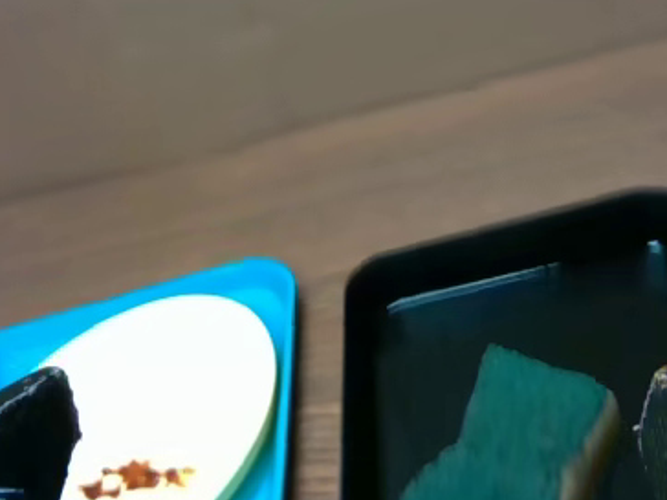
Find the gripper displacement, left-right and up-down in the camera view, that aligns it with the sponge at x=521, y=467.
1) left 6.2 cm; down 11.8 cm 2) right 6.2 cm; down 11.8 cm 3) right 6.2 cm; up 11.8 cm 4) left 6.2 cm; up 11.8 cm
2) right 6.2 cm; down 11.8 cm
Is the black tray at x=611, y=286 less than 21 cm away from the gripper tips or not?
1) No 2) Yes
1) No
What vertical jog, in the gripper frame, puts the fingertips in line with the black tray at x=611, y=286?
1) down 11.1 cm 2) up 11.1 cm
1) down 11.1 cm
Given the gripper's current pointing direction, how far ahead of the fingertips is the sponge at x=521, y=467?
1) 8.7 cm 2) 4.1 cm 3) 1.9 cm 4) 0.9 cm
1) 8.7 cm
